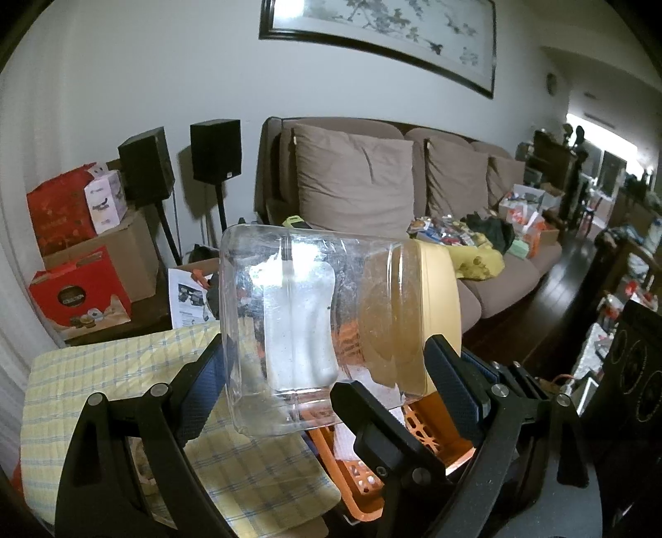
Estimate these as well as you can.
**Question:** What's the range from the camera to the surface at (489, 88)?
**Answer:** 128.5 centimetres

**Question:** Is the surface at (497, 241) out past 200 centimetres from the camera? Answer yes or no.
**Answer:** no

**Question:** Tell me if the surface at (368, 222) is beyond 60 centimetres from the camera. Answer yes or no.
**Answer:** yes

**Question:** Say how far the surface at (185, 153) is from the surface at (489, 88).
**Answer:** 204.8 centimetres

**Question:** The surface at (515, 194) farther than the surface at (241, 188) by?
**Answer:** 28.0 centimetres

